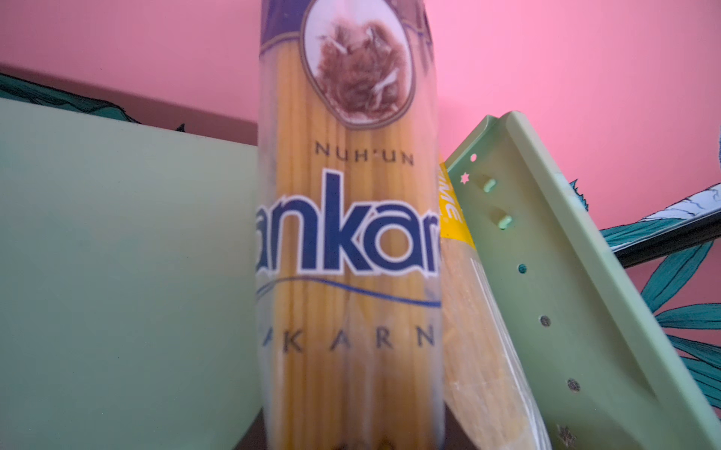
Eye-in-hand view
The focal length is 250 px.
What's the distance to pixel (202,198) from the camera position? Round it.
That's 15cm.
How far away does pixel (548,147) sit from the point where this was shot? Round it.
33cm from the camera.
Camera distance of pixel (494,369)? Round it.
About 12cm from the camera.
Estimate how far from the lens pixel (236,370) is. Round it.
12cm from the camera.
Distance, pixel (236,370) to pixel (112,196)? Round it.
approx 11cm
